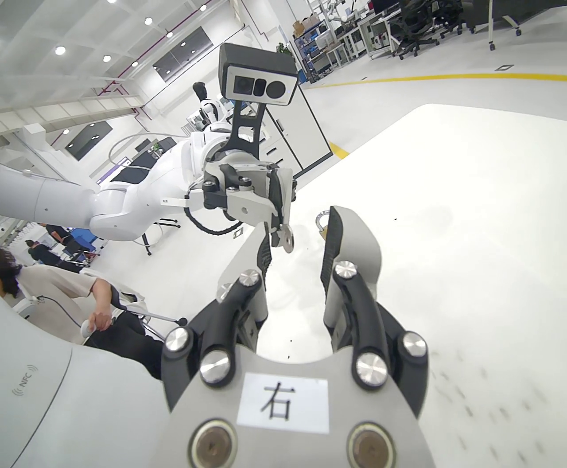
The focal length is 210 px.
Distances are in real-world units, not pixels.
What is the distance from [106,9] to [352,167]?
559.5cm

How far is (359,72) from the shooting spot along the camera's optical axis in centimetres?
458.6

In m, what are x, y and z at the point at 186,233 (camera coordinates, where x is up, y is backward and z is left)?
(-0.179, -3.586, 1.816)

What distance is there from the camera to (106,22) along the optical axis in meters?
3.360

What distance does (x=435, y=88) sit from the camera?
7.338ft

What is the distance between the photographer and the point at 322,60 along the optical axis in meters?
5.254

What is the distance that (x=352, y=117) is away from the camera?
2962mm

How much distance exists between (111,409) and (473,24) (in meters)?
4.708

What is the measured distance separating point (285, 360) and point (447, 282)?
22.0cm

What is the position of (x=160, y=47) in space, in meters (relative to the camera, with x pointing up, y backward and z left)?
(4.442, -4.941, 3.345)

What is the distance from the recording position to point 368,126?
8.050 feet

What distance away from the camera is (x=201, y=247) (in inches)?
111.26

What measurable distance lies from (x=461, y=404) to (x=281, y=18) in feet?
21.165

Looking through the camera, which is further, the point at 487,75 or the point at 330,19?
the point at 330,19

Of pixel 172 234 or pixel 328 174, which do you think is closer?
pixel 328 174

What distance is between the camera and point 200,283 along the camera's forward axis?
7.272ft

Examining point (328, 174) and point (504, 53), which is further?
point (504, 53)
